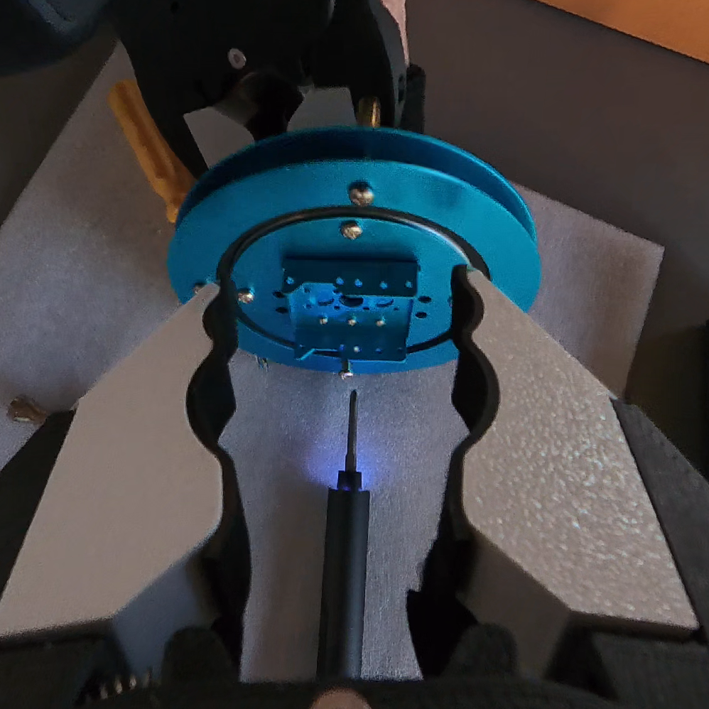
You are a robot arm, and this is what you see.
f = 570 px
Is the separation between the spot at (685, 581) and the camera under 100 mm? Yes
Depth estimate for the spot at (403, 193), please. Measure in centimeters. 14.6 cm
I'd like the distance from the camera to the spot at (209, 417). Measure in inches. 4.0 in
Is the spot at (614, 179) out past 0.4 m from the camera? No
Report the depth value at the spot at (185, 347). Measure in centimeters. 10.6 cm
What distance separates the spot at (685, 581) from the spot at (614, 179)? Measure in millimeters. 260 mm
